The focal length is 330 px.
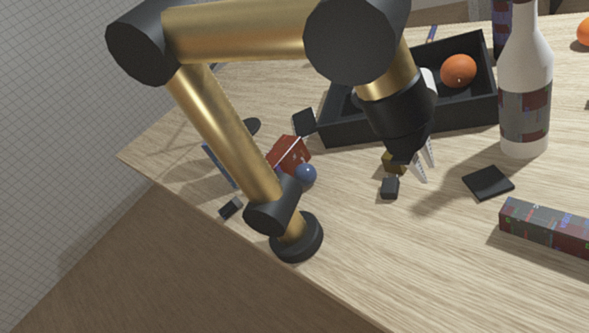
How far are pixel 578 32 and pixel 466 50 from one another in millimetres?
230

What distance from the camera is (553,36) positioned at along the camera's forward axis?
83.6 cm

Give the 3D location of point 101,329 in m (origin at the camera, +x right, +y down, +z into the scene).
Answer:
(-1.213, 1.025, 2.091)

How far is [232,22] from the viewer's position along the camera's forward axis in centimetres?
34.6

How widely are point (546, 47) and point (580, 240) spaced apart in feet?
0.927

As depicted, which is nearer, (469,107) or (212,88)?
(212,88)

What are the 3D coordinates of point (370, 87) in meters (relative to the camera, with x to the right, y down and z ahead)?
(0.077, -0.079, 0.336)

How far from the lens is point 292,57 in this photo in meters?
0.352

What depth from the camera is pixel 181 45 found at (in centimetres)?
38.0

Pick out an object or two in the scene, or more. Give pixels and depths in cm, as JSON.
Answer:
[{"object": "tile", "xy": [487, 183], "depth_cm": 60.5}, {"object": "box", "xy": [287, 154], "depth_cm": 82.2}, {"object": "ball", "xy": [305, 174], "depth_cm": 77.7}, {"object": "battery", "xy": [230, 208], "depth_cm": 83.6}]

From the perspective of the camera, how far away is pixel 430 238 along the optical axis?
1.919 feet

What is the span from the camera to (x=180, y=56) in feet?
1.297

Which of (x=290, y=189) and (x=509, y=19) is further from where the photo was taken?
(x=509, y=19)

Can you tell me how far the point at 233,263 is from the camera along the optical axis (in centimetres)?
203.0

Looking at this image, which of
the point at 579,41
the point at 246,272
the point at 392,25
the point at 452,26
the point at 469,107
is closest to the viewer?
the point at 392,25

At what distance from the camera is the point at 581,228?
453 millimetres

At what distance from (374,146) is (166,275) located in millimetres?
1890

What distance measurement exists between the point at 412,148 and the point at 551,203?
0.345 meters
